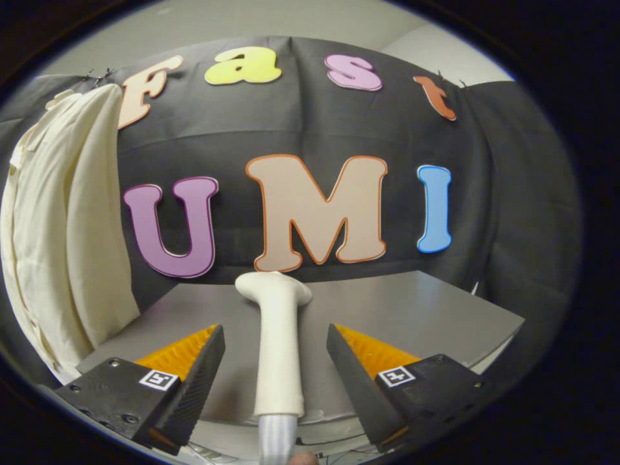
Report the point-to-point distance between the grey table at (x=429, y=317) and the point at (x=166, y=161). Answer in a sentence.

They're about 668 millimetres apart.

What's the distance from my viewpoint to the point at (x=185, y=117)? Answer in a sentence.

It's 415 millimetres away.

the grey table at (x=429, y=317) vs the white garment steamer at (x=278, y=342), which is further away
Answer in a sentence.

My answer is the grey table.

Tell me by how much the point at (x=221, y=107) is farther from the camera than the point at (x=323, y=298). Answer in a sentence.

The gap is 94 millimetres.

Which sits in front relative to the camera, the point at (x=359, y=310) or the point at (x=166, y=161)? Answer in a sentence.

The point at (x=359, y=310) is nearer.

Could you estimate how far the point at (x=176, y=329) is from the camera? Tell me briefly.

215 millimetres.

Is the point at (x=203, y=95) at less than 800 millimetres from the camera? Return a boolean.

True

The white garment steamer at (x=278, y=342) and the point at (x=359, y=310): distance? Answer in a sentence.

I get 173 millimetres.

